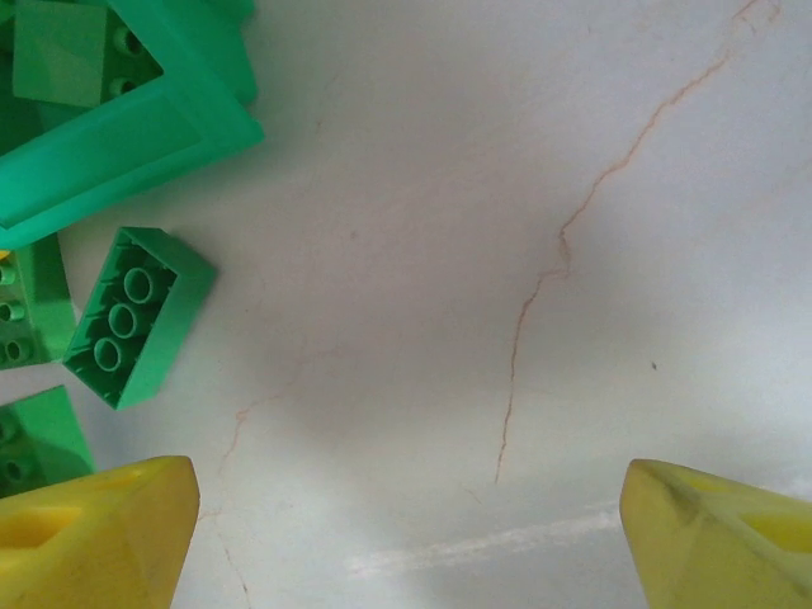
left or right the upside-down green lego = left
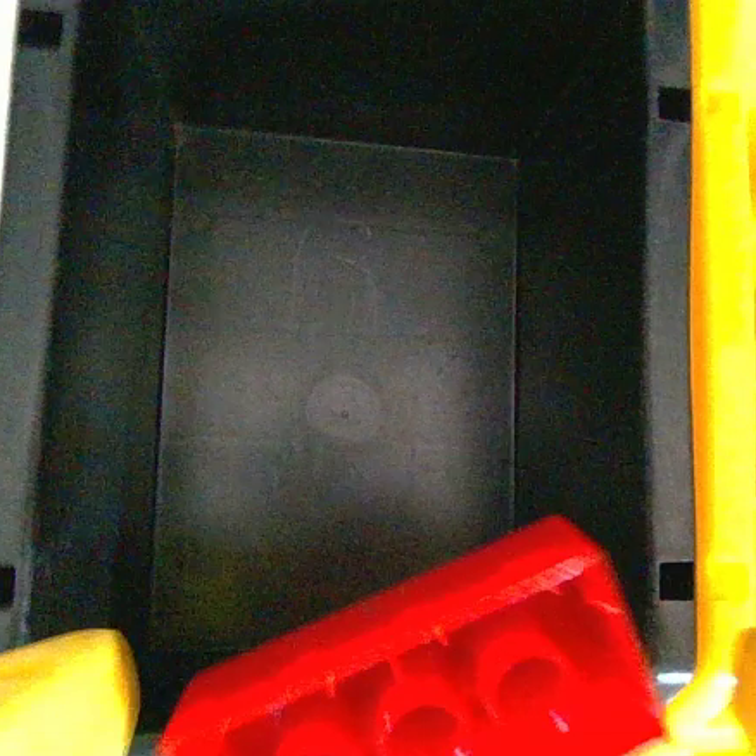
left or right the yellow container at pixel [720, 346] = right
